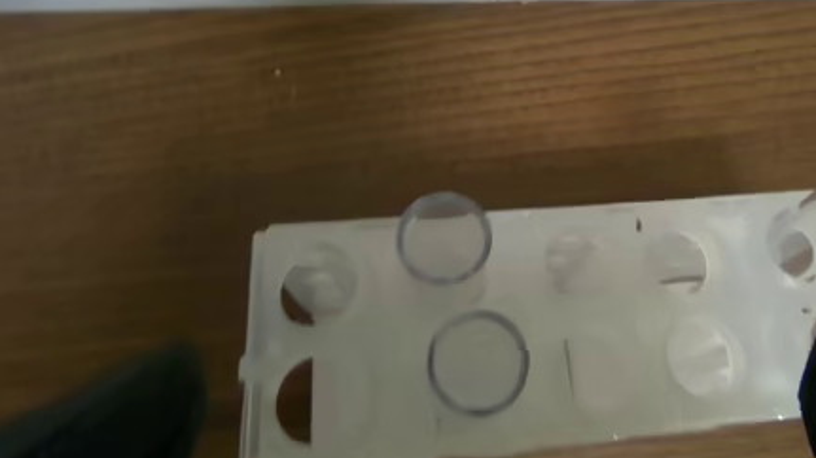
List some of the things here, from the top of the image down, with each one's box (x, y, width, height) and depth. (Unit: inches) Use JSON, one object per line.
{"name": "clear plastic tube", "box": [398, 191, 94, 95], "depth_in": 5.9}
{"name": "clear plastic tube", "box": [428, 310, 102, 108], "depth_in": 5.6}

